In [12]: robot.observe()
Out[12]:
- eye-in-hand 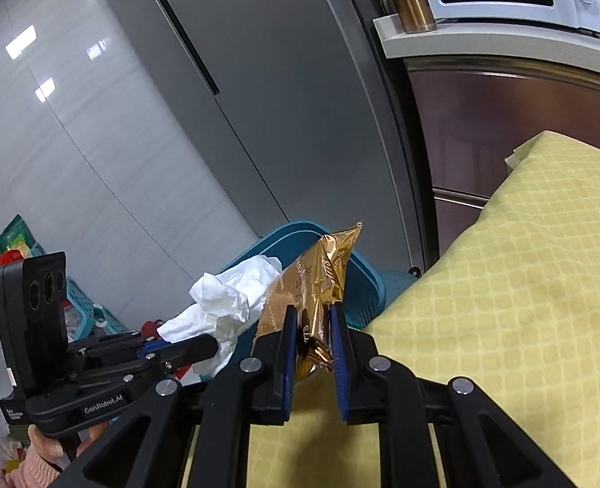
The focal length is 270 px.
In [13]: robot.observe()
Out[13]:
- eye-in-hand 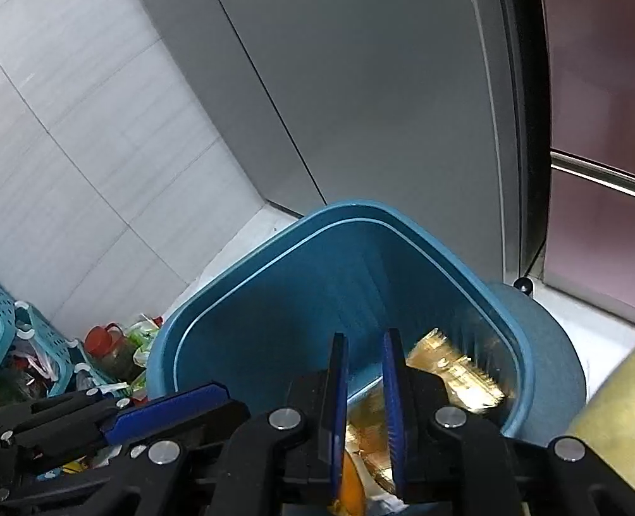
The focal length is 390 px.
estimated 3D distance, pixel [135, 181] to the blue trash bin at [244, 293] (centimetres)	96.9
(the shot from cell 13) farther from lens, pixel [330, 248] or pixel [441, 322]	pixel [330, 248]
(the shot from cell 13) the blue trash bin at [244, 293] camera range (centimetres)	27.7
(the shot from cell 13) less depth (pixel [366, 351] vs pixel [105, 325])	pixel [366, 351]
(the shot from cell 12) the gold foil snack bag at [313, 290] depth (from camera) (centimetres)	12.0
